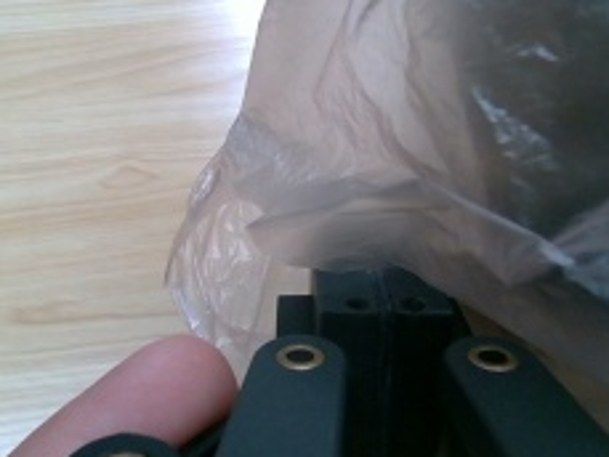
How much distance lies between the spot at pixel [3, 41] and the spot at pixel [392, 402], point to point (centimetres)? Roughly is fine.
27cm.
distance camera the spot at pixel [472, 381]
Measure in centimetres. Roughly is fine.
7cm.
From the camera, how far is the spot at pixel [43, 402] (centimetres)? Roughly is fine.
18cm.
distance the spot at pixel [17, 86] and the spot at pixel [38, 200]
Measure in centimetres. Roughly is fine.
7cm.
From where the camera sits, does the spot at pixel [392, 402] lie nearer than the spot at pixel [3, 41]?
Yes.
Estimate the camera's range to the spot at pixel [248, 14]. Measure in centimetres. Roughly is fine.
31cm.
Could you estimate how far the spot at pixel [17, 86] is from the camera (centimetres)? Roughly is fine.
26cm.
